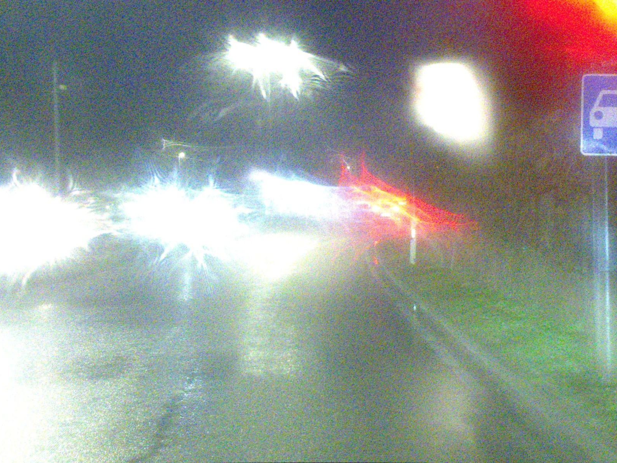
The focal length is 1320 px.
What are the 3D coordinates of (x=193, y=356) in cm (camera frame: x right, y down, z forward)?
(-114, 123, 1309)

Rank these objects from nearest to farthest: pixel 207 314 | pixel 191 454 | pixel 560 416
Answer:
pixel 191 454 < pixel 560 416 < pixel 207 314

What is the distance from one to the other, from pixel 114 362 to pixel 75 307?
22.7 feet

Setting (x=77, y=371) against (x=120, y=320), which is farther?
(x=120, y=320)

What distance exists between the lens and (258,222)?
232 feet

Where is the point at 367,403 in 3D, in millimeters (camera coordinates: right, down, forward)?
(455, 1317, 10220)

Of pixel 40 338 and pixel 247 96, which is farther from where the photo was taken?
pixel 247 96

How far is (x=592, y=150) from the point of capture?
9713 mm

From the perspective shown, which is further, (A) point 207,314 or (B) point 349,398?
(A) point 207,314

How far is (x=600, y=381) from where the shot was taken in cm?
991

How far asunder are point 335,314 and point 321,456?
10.3 metres

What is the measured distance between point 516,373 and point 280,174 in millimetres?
59889

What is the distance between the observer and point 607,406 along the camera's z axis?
30.4ft

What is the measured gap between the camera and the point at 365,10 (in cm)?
2422

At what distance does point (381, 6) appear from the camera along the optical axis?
24.2m

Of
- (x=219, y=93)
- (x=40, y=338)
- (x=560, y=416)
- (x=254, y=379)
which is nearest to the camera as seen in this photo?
(x=560, y=416)

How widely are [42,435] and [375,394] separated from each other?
3104 millimetres

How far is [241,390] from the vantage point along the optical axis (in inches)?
426

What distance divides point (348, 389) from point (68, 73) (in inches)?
949

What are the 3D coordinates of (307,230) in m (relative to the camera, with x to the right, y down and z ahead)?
(-0.06, -0.04, 70.81)

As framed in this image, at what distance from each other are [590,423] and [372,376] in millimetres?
3069

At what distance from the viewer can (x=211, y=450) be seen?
8.28 meters

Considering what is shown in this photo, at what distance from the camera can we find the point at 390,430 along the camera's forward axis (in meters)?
8.97
